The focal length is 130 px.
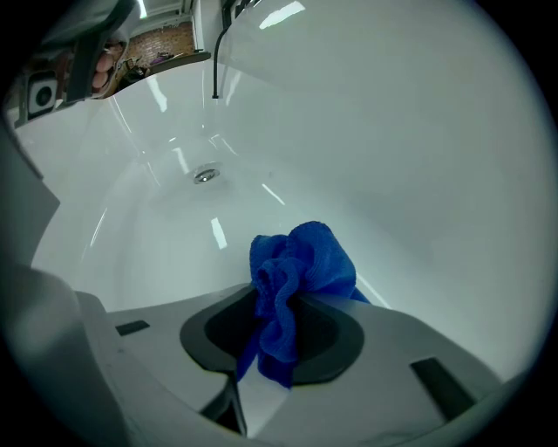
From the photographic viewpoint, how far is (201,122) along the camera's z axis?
48.8 centimetres

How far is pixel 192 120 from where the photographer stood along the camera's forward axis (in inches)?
18.75
